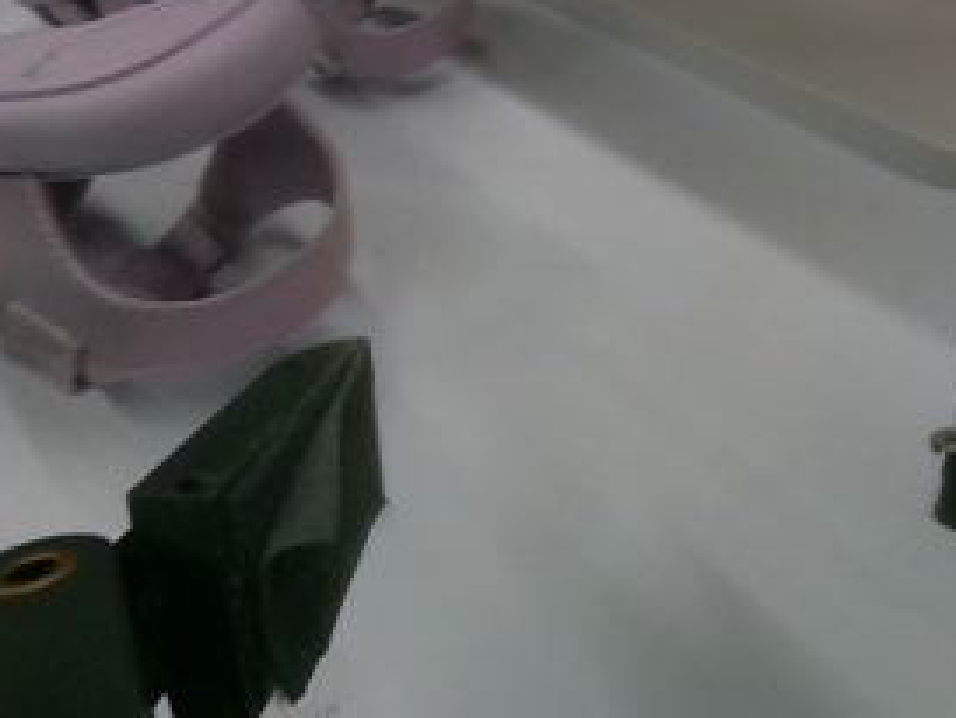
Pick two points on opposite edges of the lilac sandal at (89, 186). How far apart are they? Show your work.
Real span ≈ 6.8 cm
Opposite edges: (57, 28), (129, 375)
Span in the image = sqrt((129 - 57)^2 + (375 - 28)^2) = 354 px
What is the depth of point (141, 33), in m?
0.132
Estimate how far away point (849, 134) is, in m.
0.224
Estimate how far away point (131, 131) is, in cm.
12.2
